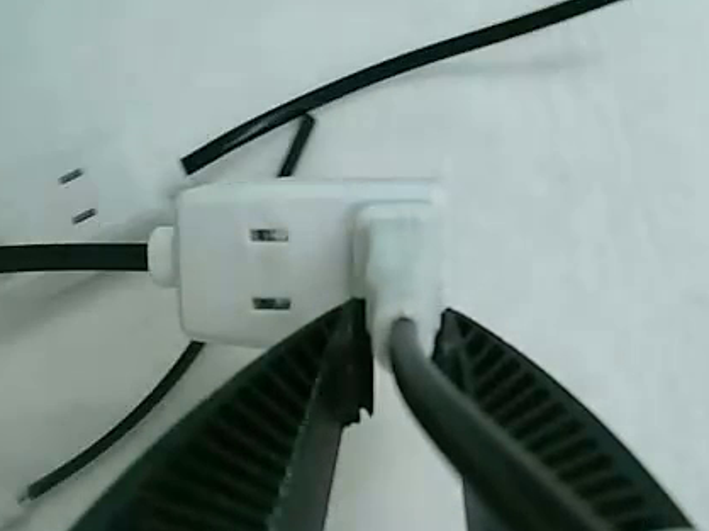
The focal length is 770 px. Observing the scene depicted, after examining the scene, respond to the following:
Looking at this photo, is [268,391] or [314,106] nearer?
[268,391]

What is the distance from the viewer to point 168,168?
227 mm

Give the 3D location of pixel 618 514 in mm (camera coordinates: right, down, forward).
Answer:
(29, 28, 86)

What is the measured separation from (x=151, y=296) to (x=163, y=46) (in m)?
0.076

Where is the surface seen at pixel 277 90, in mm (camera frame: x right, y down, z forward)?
(-22, -51, 225)

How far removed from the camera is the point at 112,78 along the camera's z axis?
0.773ft

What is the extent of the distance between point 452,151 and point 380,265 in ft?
0.275

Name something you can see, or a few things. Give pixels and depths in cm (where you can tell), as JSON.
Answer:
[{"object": "outlet socket", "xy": [262, 279], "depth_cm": 15.3}, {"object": "springy cord", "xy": [465, 423]}, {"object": "white plug", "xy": [402, 255], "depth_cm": 13.4}]

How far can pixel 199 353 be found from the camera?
214 millimetres

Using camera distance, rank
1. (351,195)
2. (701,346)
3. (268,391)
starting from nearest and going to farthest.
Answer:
1. (268,391)
2. (351,195)
3. (701,346)

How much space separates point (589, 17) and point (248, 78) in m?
0.100

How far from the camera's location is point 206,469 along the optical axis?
0.315ft

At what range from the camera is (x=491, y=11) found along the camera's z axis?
8.48 inches

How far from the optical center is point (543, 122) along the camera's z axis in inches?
8.10

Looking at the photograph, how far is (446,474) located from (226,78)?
0.128m

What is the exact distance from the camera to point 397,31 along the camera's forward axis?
0.220 meters

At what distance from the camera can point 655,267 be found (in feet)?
0.630

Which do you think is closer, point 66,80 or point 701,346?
point 701,346
